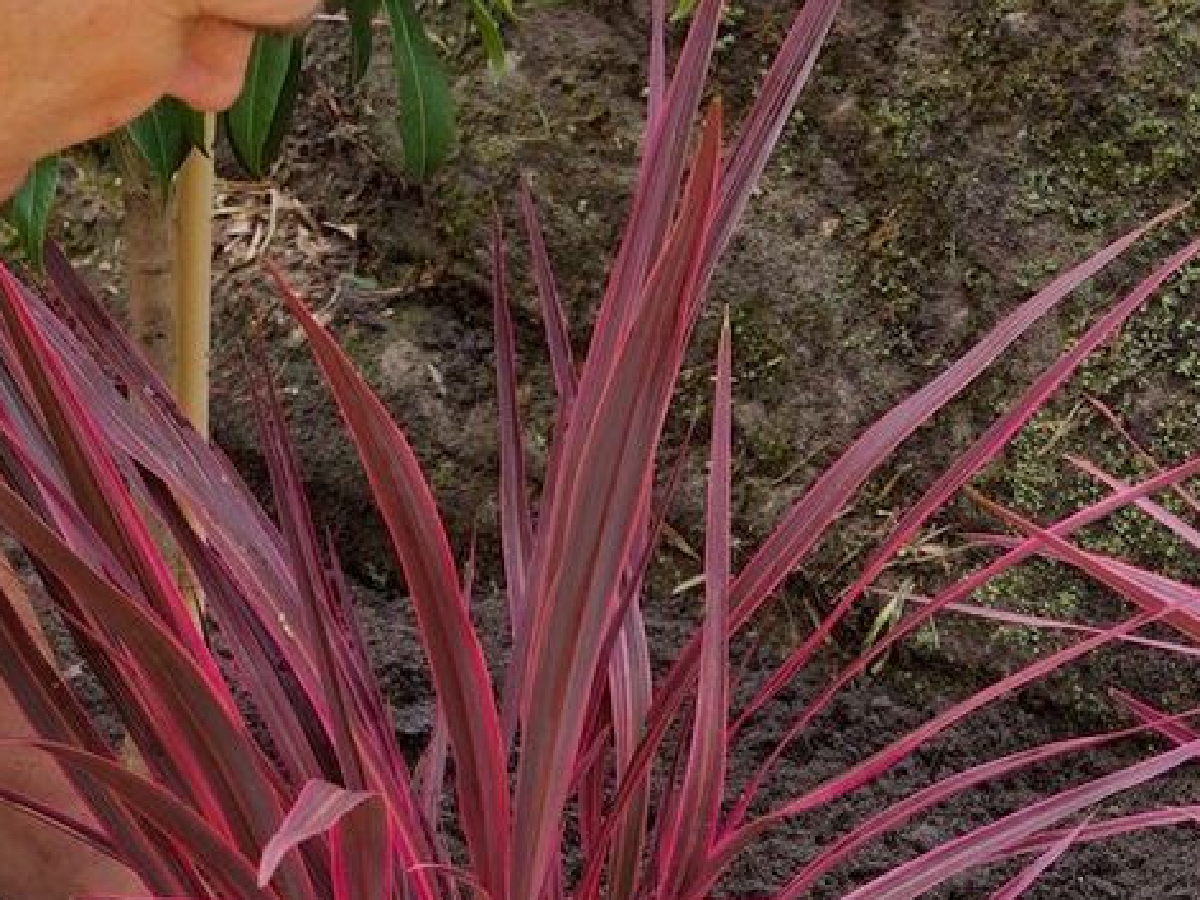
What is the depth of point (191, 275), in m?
1.838
